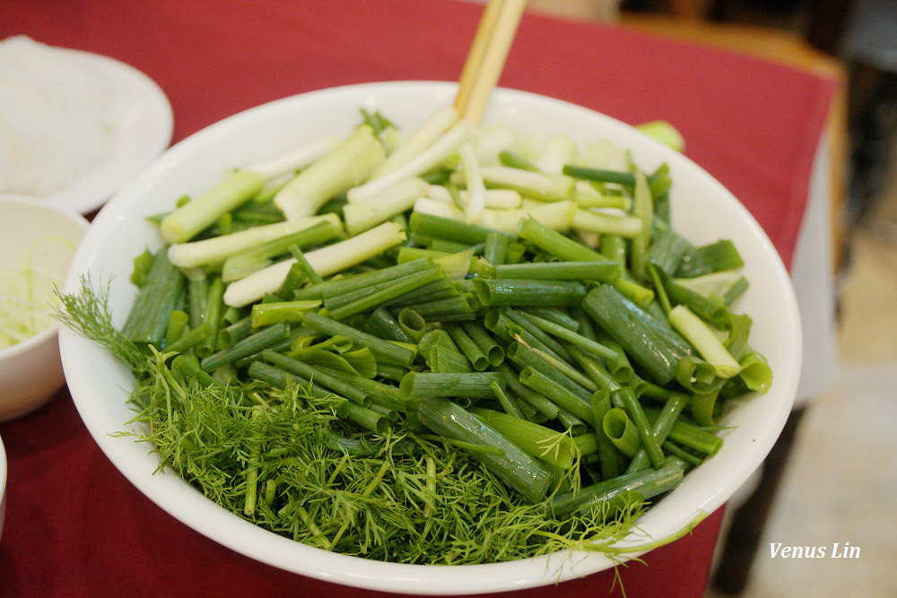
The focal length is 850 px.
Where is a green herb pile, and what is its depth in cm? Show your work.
Pixel: (431, 343)
Edge pixels: (59, 316), (759, 354)
Size in the image = sqrt((759 - 59)^2 + (354 - 316)^2) = 701 px
Real size: about 23.3 cm
Distance from the camera = focal length * real size / size in the image = 850 * 23.3 / 701 = 28.3 cm
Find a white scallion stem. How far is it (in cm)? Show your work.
Pixel: (317, 262)
Edge pixels: (224, 298), (404, 231)
Size in the image = sqrt((404 - 224)^2 + (298 - 231)^2) = 192 px
Real size: about 6.9 cm
Distance from the camera = focal length * real size / size in the image = 850 * 6.9 / 192 = 30.5 cm
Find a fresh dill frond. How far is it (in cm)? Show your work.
Pixel: (98, 322)
Edge pixels: (57, 289), (144, 372)
Size in the image = sqrt((144 - 57)^2 + (372 - 289)^2) = 120 px
Real size: about 3.9 cm
Distance from the camera = focal length * real size / size in the image = 850 * 3.9 / 120 = 27.6 cm
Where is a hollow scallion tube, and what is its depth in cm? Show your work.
Pixel: (620, 485)
Edge pixels: (548, 508), (683, 471)
Size in the image = sqrt((683 - 548)^2 + (508 - 471)^2) = 140 px
Real size: about 4.3 cm
Distance from the camera = focal length * real size / size in the image = 850 * 4.3 / 140 = 26.1 cm
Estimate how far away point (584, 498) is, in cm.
25.7
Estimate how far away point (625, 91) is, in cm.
45.1
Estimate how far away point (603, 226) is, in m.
0.322
